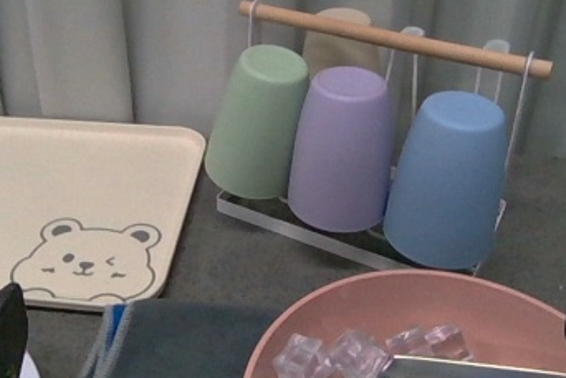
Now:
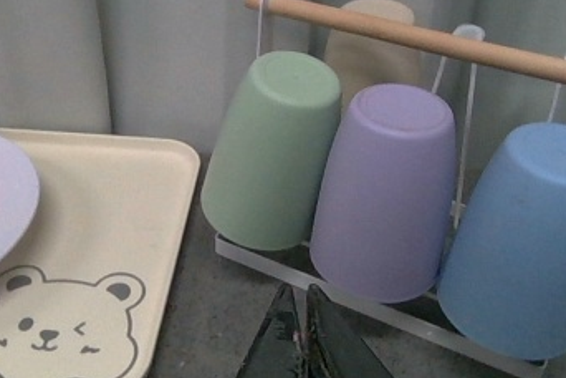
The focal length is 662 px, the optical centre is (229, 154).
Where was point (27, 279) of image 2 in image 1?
[68, 227]
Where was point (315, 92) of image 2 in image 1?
[288, 72]
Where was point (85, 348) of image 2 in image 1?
[114, 274]
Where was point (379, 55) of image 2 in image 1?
[344, 50]
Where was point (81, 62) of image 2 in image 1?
[109, 62]
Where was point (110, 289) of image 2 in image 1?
[133, 234]
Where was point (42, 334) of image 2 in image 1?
[81, 264]
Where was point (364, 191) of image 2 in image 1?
[323, 143]
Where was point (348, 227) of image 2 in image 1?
[313, 173]
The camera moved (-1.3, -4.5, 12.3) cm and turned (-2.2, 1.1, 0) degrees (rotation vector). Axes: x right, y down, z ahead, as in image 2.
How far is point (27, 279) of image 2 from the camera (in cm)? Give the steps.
Match in image 1: (68, 227)
Lens distortion: small
With the camera's turn undone = (68, 227) rotated by (2.2, -1.1, 0) degrees = (55, 202)
Shift in y = 202 - 279 = -77 px
Pixels from centre = 202 - 154 = 48 px
Depth = (focal length * move down - pixels from centre * move ahead) / shift = (662 * (-4.5) - 48 * 12.3) / (-77) = (-2979 - 590.4) / (-77) = -3569.4 / (-77) = 46.4 cm
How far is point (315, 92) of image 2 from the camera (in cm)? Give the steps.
Match in image 1: (288, 72)
Lens distortion: small
With the camera's turn undone = (288, 72) rotated by (2.2, -1.1, 0) degrees = (275, 46)
Shift in y = 46 - 92 = -46 px
Pixels from centre = 46 - 154 = -108 px
Depth = (focal length * move down - pixels from centre * move ahead) / shift = (662 * (-4.5) - (-108) * 12.3) / (-46) = (-2979 - (-1328.4)) / (-46) = -1650.6 / (-46) = 35.9 cm
